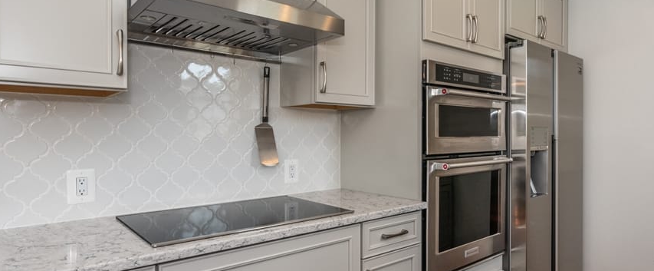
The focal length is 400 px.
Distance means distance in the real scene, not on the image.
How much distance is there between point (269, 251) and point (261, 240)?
6 cm

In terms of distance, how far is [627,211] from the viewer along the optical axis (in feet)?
8.55

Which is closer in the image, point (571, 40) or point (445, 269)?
point (445, 269)

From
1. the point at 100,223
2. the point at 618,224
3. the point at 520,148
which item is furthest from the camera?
the point at 618,224

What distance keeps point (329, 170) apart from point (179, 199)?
0.81 meters

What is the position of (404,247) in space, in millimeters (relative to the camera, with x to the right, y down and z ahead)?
(343, 493, 1753)

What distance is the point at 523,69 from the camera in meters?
2.24

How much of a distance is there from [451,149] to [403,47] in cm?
55

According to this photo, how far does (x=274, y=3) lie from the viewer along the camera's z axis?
56.4 inches

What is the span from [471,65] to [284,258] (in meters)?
1.42

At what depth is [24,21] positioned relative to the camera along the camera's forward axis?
1188 mm

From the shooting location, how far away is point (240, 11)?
4.43ft

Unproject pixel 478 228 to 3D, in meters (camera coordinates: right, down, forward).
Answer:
(0.80, 0.49, 2.07)

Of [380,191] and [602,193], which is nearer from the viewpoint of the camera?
[380,191]

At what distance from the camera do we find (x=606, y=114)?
270cm

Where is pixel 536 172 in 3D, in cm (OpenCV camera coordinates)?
(132, 23, 246)

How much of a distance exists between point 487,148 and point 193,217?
1.48m

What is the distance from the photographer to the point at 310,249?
143 centimetres

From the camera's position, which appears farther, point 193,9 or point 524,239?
point 524,239

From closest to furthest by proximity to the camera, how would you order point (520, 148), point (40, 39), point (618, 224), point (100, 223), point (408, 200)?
1. point (40, 39)
2. point (100, 223)
3. point (408, 200)
4. point (520, 148)
5. point (618, 224)

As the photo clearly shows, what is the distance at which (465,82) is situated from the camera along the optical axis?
1.99 meters

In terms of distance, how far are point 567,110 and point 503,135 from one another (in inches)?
28.2

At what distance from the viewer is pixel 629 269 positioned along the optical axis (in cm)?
260
